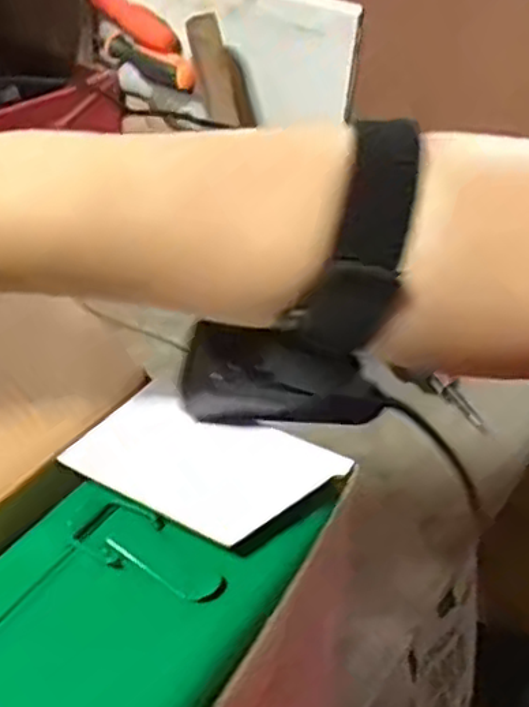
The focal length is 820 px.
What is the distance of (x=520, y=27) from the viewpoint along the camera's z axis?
22.71 inches

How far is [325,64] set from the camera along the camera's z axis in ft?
2.20

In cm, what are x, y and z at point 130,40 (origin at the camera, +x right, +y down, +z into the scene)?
(-12.5, -28.9, 76.3)

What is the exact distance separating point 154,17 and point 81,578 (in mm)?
615

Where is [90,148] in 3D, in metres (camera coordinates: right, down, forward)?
(-0.050, -0.058, 0.234)

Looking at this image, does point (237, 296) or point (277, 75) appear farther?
point (277, 75)

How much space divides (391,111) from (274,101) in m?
0.10

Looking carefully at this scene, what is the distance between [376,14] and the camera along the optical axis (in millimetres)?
653

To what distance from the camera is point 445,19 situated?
0.62 metres

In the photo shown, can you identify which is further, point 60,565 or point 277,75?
point 277,75

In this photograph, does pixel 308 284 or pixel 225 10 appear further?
pixel 225 10

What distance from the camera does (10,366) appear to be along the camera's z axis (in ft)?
0.93

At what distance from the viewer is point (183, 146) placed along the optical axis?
237mm

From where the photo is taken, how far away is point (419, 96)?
26.40 inches

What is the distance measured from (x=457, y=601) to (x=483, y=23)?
0.47 m

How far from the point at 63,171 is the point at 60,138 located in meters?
0.01

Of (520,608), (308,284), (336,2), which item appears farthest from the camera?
(520,608)

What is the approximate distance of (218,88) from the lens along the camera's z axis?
68.0 centimetres

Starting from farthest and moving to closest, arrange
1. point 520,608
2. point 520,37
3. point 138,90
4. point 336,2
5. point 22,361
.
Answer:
point 520,608 > point 138,90 > point 336,2 > point 520,37 > point 22,361

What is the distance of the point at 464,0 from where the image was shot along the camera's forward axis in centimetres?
60.0

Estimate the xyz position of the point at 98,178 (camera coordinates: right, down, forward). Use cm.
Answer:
(-4.7, -4.9, 23.0)

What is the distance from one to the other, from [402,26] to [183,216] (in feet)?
1.59

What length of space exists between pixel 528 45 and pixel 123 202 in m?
0.45
